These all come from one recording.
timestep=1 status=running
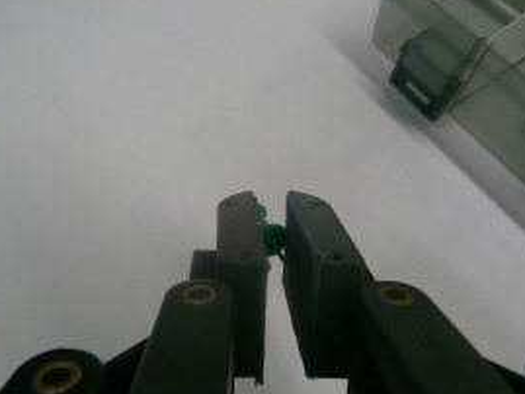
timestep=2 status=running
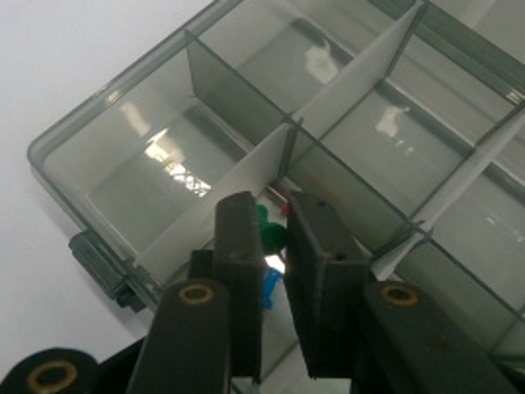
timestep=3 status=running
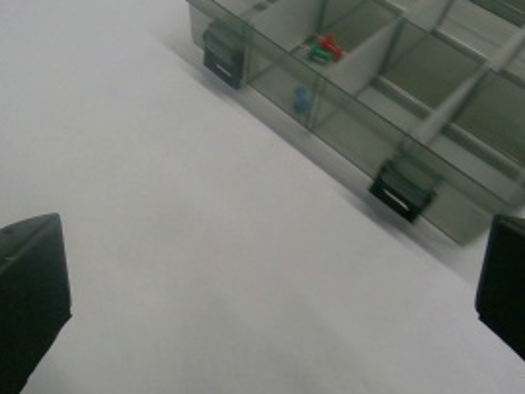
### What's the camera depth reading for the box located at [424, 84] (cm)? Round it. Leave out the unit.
24

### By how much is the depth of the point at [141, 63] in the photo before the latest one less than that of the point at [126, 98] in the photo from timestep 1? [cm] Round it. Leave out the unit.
6

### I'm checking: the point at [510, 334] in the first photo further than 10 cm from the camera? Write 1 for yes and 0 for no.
1

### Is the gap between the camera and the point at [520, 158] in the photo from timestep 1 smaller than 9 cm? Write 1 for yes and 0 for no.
0

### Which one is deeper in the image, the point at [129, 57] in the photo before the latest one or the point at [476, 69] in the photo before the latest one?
point at [129, 57] in the photo before the latest one

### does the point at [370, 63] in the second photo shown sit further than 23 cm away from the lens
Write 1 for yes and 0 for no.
0

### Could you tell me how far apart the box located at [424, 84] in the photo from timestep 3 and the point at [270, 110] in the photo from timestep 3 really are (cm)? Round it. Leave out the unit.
8

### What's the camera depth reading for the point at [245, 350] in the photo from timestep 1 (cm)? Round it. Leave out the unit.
8

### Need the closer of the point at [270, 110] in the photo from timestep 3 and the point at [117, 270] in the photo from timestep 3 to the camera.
point at [117, 270] in the photo from timestep 3

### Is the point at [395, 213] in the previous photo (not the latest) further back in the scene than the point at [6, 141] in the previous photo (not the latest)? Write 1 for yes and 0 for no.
0

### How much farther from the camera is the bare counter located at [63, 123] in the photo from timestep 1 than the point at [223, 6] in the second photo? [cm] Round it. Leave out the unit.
4

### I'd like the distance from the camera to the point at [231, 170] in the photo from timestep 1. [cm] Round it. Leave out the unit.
18

